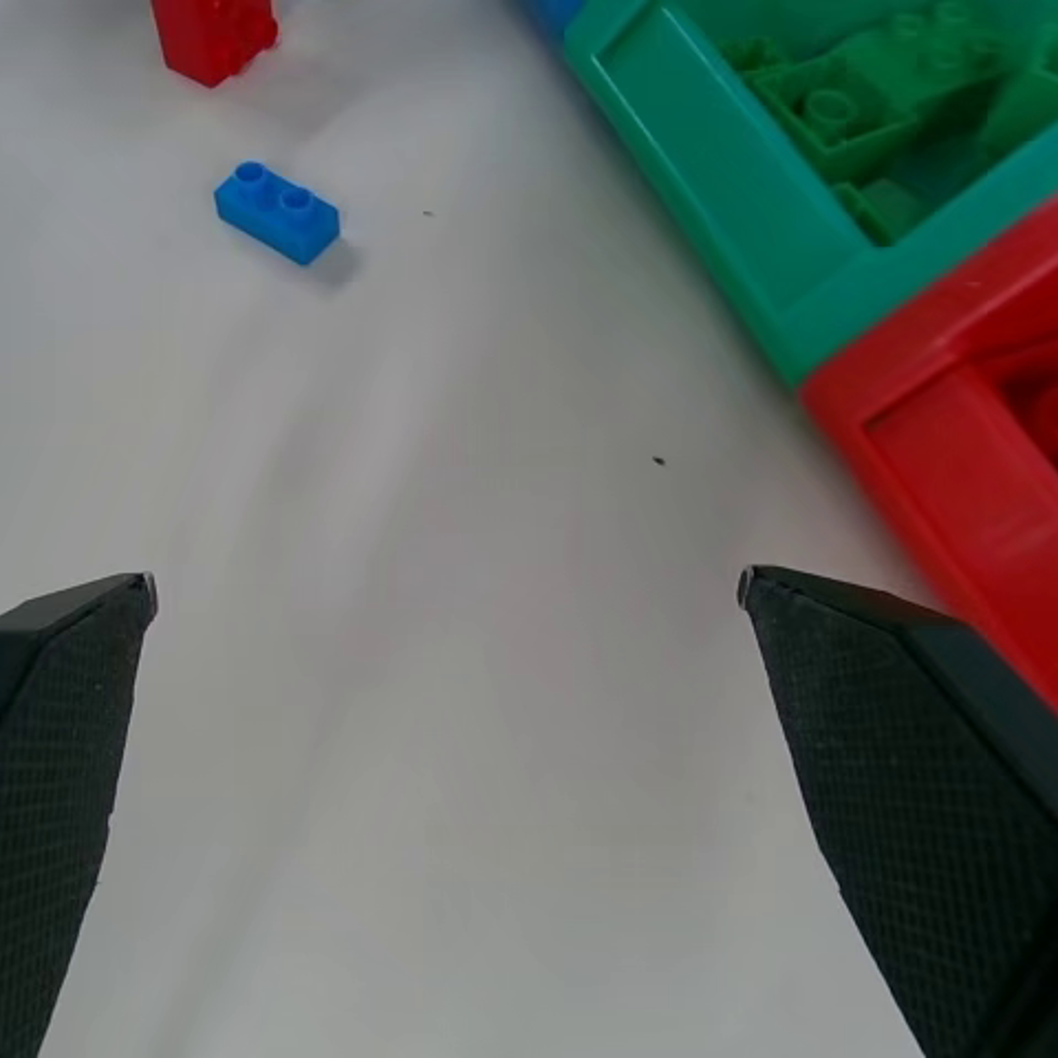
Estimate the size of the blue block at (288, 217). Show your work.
Actual span ≈ 3.3 cm
Edges: (225, 180), (331, 243)
Span in the image = √((331 - 225)² + (243 - 180)²) = 123 px
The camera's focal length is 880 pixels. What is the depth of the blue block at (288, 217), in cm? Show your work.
Depth = focal length × actual span / span in the image = 880 × 3.3 / 123 = 23.6 cm
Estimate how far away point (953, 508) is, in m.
0.17
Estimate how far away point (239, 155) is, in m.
0.25
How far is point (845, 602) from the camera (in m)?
0.09
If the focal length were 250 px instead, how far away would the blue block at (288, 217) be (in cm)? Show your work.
Depth = focal length × actual span / span in the image = 250 × 3.3 / 123 = 6.7 cm
